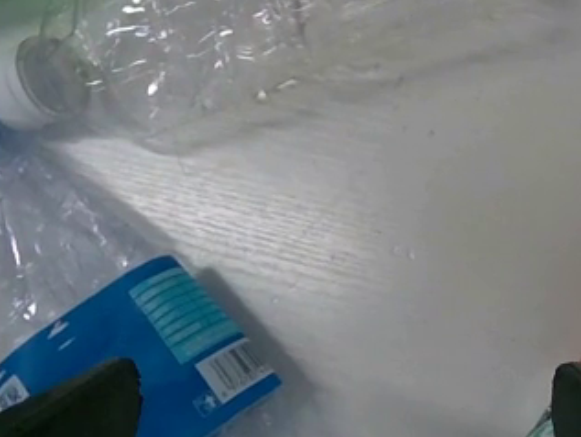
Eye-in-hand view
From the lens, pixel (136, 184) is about 301 mm away.
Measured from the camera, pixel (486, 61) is 269 mm away.
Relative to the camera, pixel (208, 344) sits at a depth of 249 mm.
